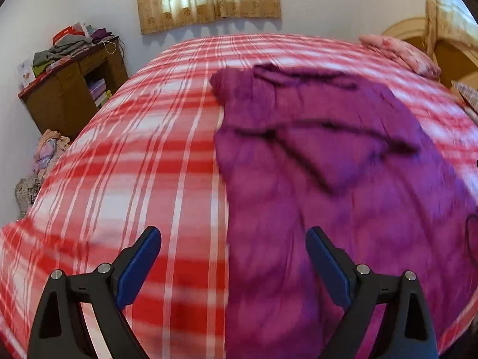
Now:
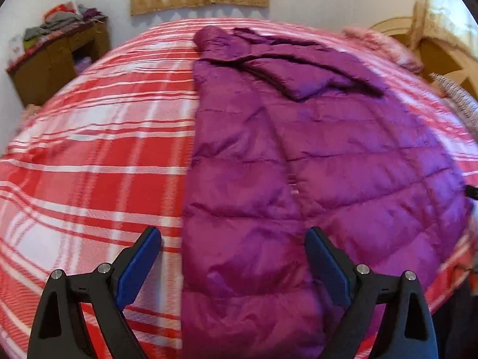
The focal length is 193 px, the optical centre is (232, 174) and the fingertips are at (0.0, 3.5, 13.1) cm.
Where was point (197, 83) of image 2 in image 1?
[224, 171]
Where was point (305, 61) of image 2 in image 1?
[342, 126]
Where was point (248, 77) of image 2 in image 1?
[279, 155]
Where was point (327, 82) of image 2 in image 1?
[365, 159]
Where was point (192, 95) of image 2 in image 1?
[218, 181]
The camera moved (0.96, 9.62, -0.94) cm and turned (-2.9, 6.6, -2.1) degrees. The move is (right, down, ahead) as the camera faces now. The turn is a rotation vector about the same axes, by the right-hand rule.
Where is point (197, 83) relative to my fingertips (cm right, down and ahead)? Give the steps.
Match in image 1: (224, 171)
Lens distortion: too large to triangulate
Estimated depth ≈ 21.8 cm
Right of the camera ≈ -4.3 cm
Down from the camera ≈ -11.2 cm
Offset = (right, down, depth) - fingertips = (-4.3, -11.2, 21.8) - (0.0, 3.5, 13.1) = (-4.3, -14.7, 8.7) cm
Between the fingers? no
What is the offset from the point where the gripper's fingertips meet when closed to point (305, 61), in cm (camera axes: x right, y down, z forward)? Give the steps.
Match in image 1: (342, 126)
Lens distortion: too large to triangulate
Estimated depth ≈ 24.0 cm
Right of the camera ≈ 11.1 cm
Down from the camera ≈ -17.0 cm
Offset = (right, down, depth) - fingertips = (11.1, -17.0, 24.0) - (0.0, 3.5, 13.1) = (11.1, -20.5, 10.9) cm
Between the fingers? no
